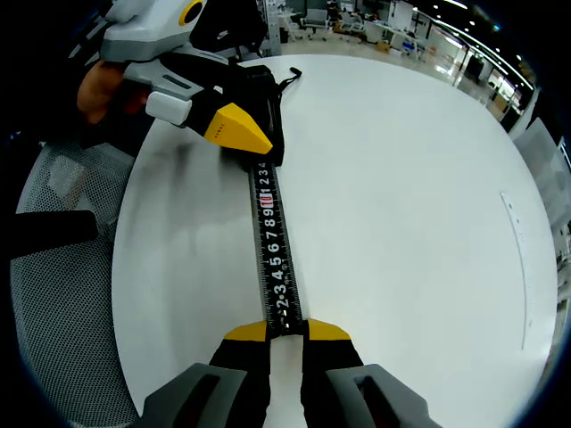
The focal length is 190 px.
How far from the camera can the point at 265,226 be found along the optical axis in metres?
0.132

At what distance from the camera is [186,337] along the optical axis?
12.6 cm

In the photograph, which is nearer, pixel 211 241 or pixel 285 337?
pixel 285 337

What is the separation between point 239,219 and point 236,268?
1.70 inches

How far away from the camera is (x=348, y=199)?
0.530ft

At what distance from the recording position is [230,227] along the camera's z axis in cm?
16.0

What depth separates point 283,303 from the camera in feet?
0.363

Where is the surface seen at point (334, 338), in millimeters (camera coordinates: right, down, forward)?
(23, 55, 81)

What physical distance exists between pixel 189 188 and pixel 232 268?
10.2 cm

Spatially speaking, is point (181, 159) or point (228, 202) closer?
point (228, 202)

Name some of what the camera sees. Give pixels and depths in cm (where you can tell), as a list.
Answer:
- mesh chair (62,295)
- case (260,99): 13.6 cm

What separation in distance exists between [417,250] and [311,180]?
0.118 metres

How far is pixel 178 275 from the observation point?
0.481 ft

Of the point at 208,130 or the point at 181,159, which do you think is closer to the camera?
the point at 208,130

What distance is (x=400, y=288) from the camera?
13.1cm

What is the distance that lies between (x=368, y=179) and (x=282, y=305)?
13.8 centimetres

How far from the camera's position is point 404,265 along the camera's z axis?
0.450 feet

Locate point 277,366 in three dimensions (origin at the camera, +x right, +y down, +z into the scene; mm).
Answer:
(-7, 106, 116)
